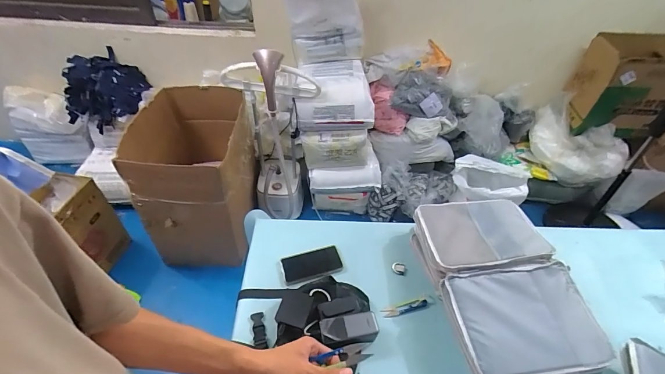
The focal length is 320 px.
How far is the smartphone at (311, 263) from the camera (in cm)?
86.9
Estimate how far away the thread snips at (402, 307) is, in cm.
81.3
